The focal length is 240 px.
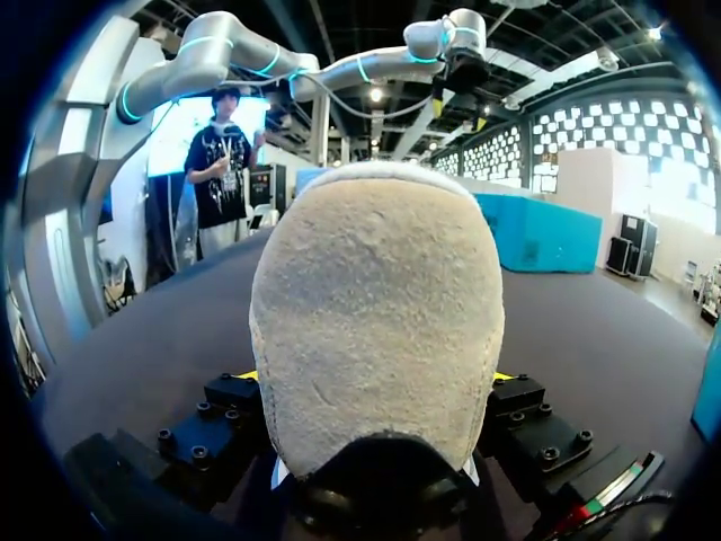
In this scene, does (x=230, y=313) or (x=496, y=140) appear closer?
(x=230, y=313)

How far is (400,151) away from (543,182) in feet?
14.19

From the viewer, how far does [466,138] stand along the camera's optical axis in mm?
6233

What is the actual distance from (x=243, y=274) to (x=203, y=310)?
130 millimetres

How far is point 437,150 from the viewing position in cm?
657.6

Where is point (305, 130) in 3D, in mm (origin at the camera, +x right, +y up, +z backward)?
(-1935, 4047, -5416)

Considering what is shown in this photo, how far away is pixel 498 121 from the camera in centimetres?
513.6

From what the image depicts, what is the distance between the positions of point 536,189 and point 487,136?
243.7cm

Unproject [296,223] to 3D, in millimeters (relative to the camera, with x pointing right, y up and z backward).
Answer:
(-19, 13, -55)

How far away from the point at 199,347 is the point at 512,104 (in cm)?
711.0

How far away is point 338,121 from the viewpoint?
584.0 cm

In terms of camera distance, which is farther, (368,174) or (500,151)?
(500,151)

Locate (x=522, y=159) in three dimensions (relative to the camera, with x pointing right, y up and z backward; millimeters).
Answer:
(3975, 3210, -4985)

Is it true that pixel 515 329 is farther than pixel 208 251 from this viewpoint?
No

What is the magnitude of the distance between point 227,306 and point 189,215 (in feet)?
7.92

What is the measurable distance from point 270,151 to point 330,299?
225.86 inches

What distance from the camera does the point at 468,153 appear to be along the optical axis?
254.22 inches

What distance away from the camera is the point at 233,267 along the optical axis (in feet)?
1.22

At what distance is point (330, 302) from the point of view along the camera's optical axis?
54 mm

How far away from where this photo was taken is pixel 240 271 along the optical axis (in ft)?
1.18

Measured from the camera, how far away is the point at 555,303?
26.2 cm

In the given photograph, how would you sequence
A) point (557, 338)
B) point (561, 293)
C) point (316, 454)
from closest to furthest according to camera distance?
point (316, 454) < point (557, 338) < point (561, 293)

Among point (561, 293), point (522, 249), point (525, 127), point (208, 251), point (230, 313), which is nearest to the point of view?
point (230, 313)
